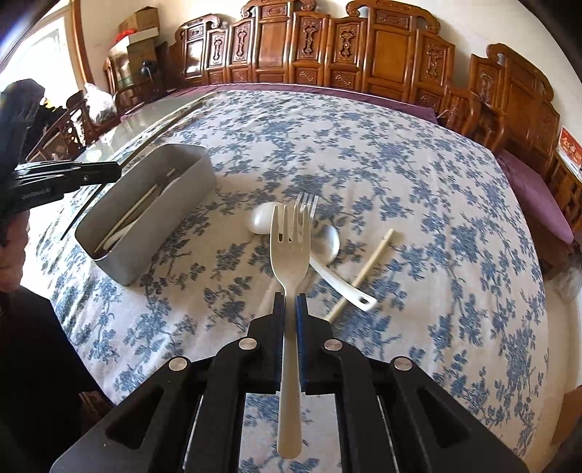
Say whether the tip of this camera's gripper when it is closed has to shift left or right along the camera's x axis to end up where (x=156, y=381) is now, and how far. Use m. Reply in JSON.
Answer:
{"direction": "left", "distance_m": 0.046}

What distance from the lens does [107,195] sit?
0.241 m

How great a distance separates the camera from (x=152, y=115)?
0.616 metres

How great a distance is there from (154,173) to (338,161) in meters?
0.303

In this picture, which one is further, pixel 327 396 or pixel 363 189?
pixel 363 189

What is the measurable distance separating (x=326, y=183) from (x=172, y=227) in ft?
0.698

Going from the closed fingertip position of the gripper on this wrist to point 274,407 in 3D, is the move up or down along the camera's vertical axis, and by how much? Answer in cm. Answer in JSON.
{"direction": "down", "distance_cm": 9.2}

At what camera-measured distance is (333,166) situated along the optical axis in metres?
0.325

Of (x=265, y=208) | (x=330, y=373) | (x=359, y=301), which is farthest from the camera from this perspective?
(x=265, y=208)

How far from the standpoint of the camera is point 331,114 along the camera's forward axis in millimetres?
465

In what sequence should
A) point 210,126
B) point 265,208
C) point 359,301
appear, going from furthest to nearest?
1. point 210,126
2. point 265,208
3. point 359,301

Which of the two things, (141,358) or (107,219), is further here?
(107,219)

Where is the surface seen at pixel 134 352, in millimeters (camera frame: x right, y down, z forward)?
(-156, 107, 166)

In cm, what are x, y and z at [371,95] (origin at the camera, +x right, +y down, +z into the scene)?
(43.3, -79.1, 93.3)

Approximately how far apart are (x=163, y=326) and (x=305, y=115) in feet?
1.628

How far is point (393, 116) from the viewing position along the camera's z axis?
48.0 cm

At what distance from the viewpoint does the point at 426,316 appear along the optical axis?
182mm

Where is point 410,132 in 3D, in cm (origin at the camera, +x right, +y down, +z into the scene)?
(28.3, -26.4, 42.1)

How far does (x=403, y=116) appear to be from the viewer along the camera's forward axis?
1.599 ft

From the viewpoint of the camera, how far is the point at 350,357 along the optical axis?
7.2 cm

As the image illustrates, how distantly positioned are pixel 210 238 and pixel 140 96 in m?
1.907

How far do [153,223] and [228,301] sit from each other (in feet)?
0.410

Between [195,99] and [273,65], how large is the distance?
30.69 inches

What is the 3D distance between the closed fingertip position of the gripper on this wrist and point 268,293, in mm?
81

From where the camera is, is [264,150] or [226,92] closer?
[264,150]

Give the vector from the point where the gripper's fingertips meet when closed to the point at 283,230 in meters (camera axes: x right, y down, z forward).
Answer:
(-0.005, -0.047, 0.019)

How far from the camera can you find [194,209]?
11.05 inches
